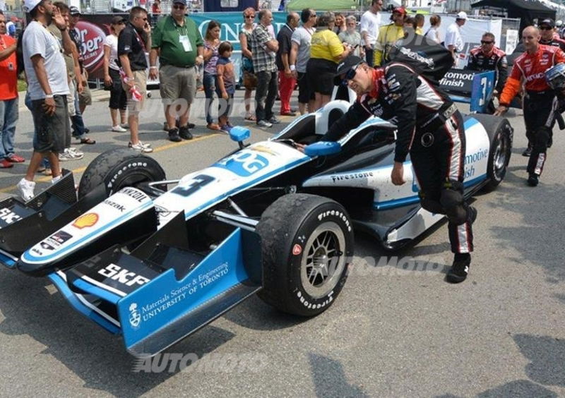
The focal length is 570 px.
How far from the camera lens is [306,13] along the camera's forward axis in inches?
366

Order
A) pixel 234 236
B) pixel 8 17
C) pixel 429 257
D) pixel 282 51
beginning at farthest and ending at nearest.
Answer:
pixel 8 17, pixel 282 51, pixel 429 257, pixel 234 236

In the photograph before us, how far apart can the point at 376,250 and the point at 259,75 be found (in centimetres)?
523

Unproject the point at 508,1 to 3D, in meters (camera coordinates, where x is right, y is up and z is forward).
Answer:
(9.68, 8.47, 24.33)

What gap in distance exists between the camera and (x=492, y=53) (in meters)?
8.92

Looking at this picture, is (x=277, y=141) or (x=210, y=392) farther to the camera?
(x=277, y=141)

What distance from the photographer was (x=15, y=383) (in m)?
2.95

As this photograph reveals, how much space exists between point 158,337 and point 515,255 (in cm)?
306

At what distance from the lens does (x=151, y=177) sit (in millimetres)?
4535

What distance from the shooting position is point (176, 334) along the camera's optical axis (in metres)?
2.88

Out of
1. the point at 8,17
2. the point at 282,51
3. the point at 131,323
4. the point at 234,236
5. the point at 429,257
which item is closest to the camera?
the point at 131,323

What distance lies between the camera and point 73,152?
24.4ft

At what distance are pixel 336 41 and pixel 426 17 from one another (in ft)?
36.0

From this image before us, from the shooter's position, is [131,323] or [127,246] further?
[127,246]

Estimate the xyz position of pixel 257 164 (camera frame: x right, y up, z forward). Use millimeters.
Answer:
(-186, 260, 4230)

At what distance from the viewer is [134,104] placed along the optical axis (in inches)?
302

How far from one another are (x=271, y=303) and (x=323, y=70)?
5736 millimetres

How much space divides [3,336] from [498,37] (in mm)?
18193

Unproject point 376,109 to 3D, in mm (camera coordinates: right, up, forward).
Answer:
(676, 645, 4109)

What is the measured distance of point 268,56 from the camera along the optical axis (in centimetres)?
902

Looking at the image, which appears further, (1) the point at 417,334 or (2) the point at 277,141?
(2) the point at 277,141

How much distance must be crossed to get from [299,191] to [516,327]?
6.07 feet

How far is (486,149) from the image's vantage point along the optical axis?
18.0 ft
